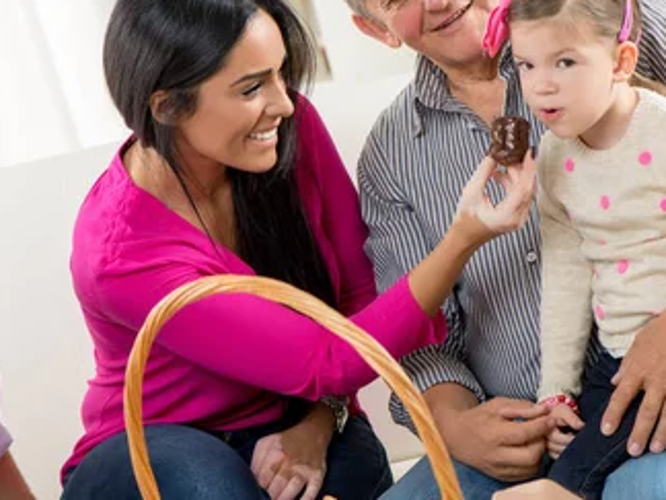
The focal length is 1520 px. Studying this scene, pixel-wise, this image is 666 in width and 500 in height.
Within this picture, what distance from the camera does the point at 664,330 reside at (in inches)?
71.6

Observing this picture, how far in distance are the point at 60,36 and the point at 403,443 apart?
2.29m

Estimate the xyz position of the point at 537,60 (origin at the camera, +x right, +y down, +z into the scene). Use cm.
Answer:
(24, -22, 181)

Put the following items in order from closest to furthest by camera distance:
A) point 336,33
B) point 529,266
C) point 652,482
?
point 652,482
point 529,266
point 336,33

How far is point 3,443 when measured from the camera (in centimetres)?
231

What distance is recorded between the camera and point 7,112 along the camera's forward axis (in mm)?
4326

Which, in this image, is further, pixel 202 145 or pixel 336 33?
pixel 336 33

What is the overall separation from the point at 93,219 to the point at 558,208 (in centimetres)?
66

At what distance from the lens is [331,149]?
90.8 inches

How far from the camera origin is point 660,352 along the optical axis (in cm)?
181

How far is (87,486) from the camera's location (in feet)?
7.00

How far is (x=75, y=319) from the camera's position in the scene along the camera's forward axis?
2.44 m

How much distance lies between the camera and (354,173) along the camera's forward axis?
95.3 inches

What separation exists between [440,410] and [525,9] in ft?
1.88

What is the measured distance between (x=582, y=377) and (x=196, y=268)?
547mm

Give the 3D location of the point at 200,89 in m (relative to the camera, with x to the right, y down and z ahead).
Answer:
(-0.18, -0.22, 2.07)

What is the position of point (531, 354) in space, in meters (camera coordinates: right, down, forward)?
(0.27, 0.14, 2.10)

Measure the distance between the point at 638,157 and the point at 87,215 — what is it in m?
0.80

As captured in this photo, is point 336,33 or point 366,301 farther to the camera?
point 336,33

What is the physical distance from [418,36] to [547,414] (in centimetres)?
54

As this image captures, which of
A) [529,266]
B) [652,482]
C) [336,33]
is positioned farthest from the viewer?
[336,33]

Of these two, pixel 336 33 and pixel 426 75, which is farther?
pixel 336 33

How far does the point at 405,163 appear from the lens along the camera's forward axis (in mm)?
2184
